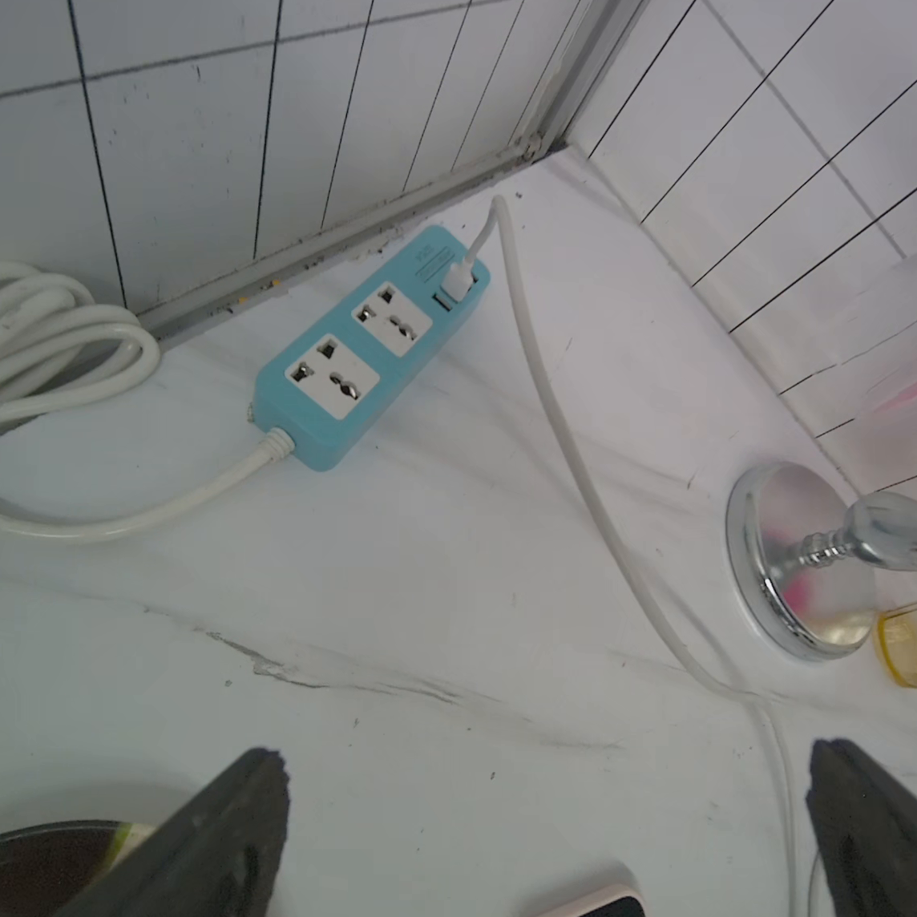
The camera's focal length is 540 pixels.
Query: For the next grasp on the blue power strip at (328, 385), shift left or shift right?
Result: Left.
Query: How far forward, along the gripper's axis, is the blue power strip from the tips of the jaws (cm)?
Result: 18.5 cm.
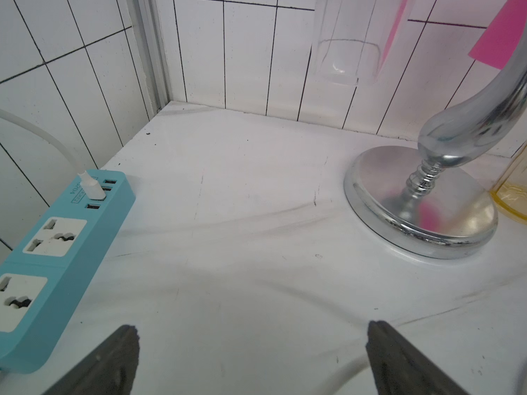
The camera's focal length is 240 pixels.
Query: For the next grasp on the blue power strip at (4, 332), shift left or shift right?
Result: Left.
Query: How far forward, along the gripper's axis, is the blue power strip from the tips of the jaws (cm)?
Result: 3.0 cm.
